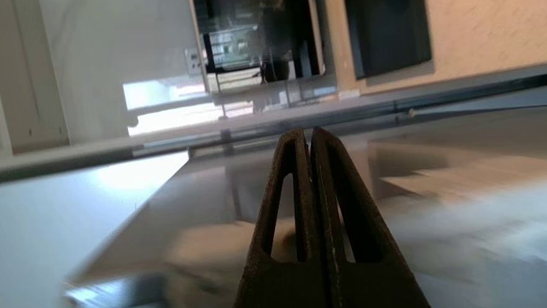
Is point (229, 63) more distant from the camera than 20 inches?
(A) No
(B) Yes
B
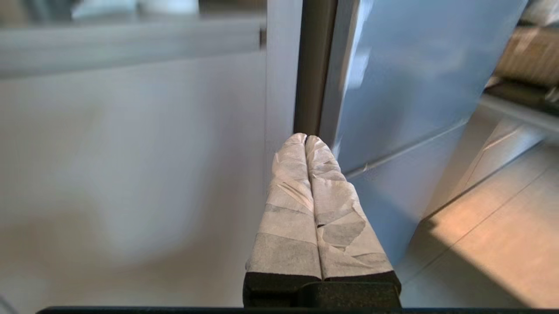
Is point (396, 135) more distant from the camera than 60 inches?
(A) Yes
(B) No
B
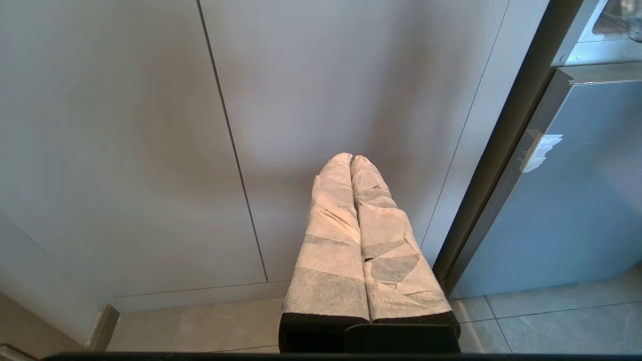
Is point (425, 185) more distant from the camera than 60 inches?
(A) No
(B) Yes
A
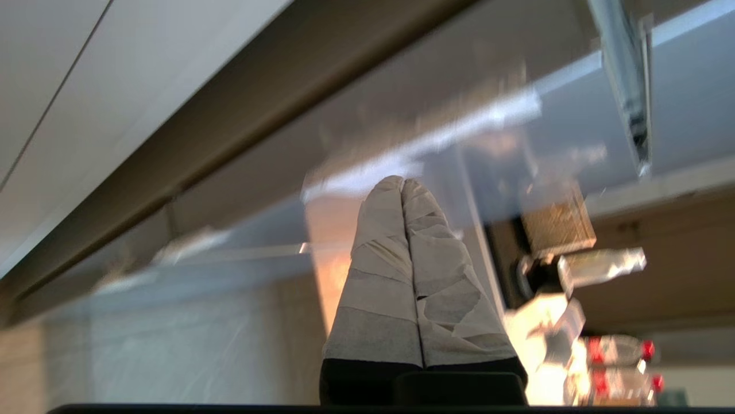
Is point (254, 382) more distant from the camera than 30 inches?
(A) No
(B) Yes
B
